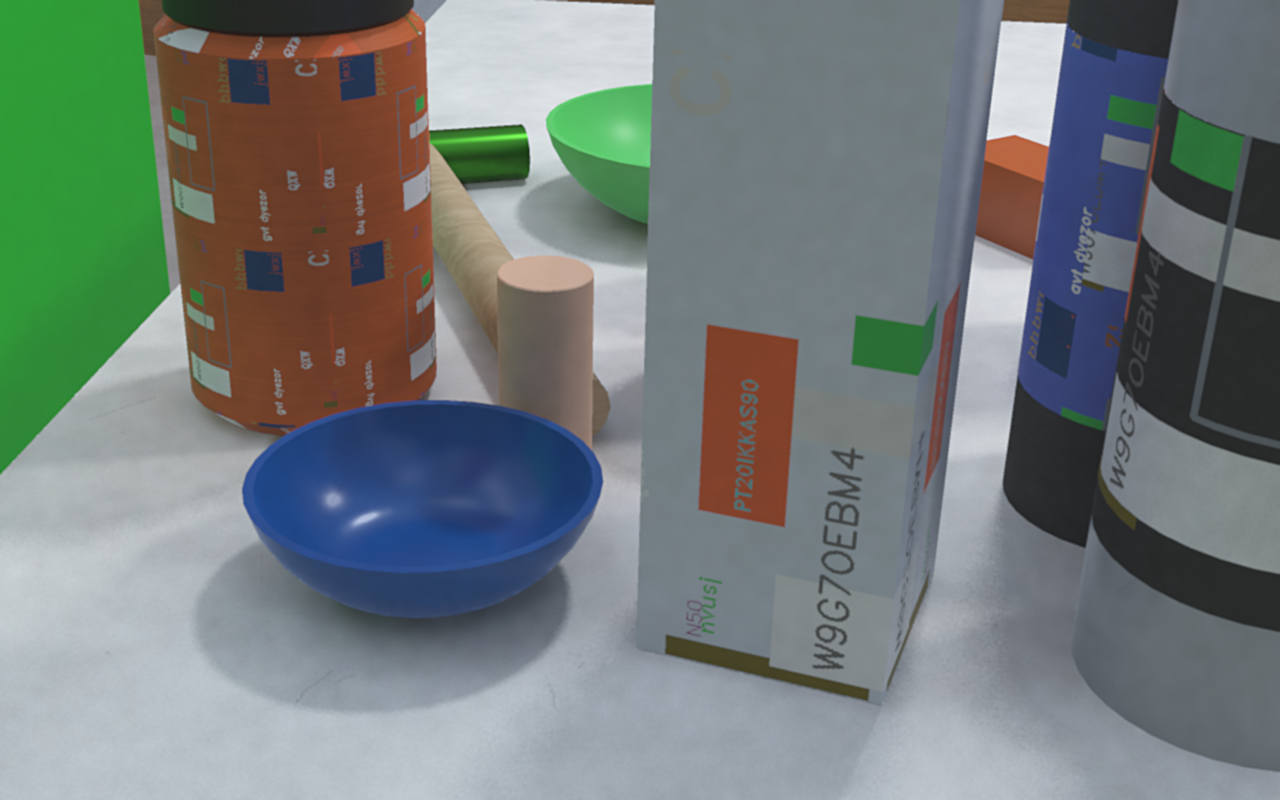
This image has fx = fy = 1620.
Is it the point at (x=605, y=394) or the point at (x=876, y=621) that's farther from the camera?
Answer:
point at (x=605, y=394)
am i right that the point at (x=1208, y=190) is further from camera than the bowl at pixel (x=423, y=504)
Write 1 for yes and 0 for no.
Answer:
0
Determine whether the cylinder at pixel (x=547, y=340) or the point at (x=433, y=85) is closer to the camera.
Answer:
cylinder at pixel (x=547, y=340)
